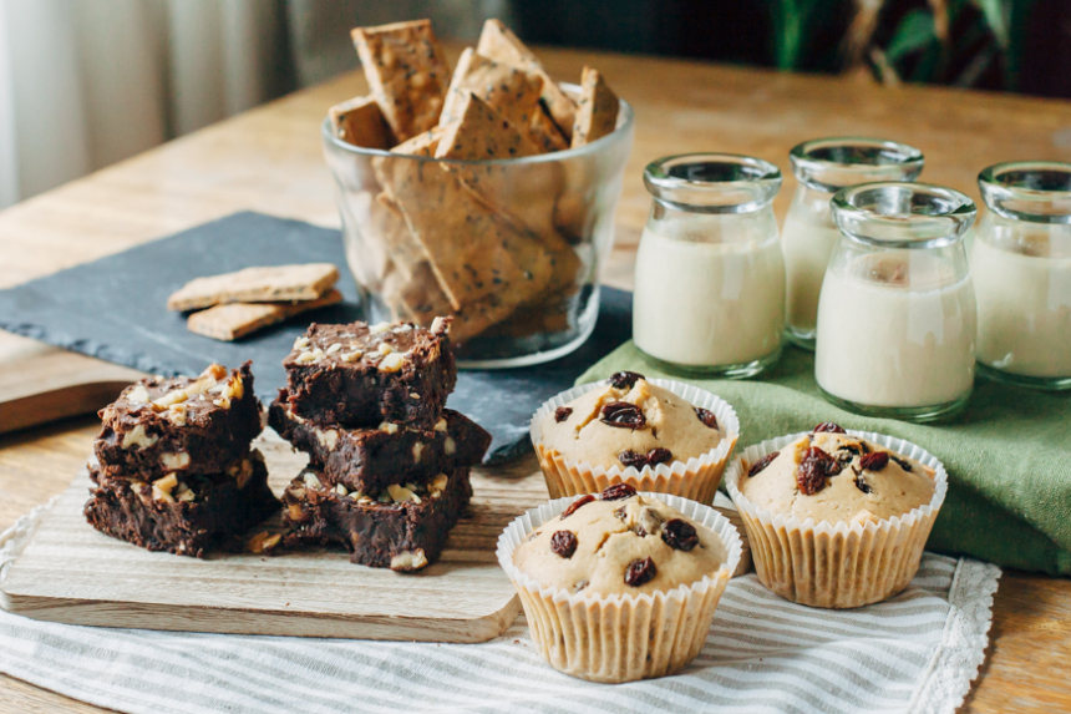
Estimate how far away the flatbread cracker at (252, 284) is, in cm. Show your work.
Edges: (173, 293), (338, 279)
Real span ≈ 7.1 cm
Span in pixels = √((338 - 173)² + (293 - 279)²) = 166 px
Focal length ≈ 2030 px
Depth = focal length · real span / span in pixels = 2030 · 7.1 / 166 = 86.8 cm
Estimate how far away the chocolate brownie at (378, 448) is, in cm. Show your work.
Edges: (267, 421), (489, 447)
Real span ≈ 7.6 cm
Span in pixels = √((489 - 267)² + (447 - 421)²) = 224 px
Depth = focal length · real span / span in pixels = 2030 · 7.6 / 224 = 68.9 cm
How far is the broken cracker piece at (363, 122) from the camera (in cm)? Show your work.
Edges: (331, 128), (390, 129)
Real span ≈ 2.3 cm
Span in pixels = √((390 - 331)² + (129 - 128)²) = 59 px
Depth = focal length · real span / span in pixels = 2030 · 2.3 / 59 = 79.1 cm
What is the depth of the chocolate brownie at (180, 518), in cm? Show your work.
Edges: (84, 515), (278, 500)
Real span ≈ 6.7 cm
Span in pixels = √((278 - 84)² + (515 - 500)²) = 195 px
Depth = focal length · real span / span in pixels = 2030 · 6.7 / 195 = 69.7 cm
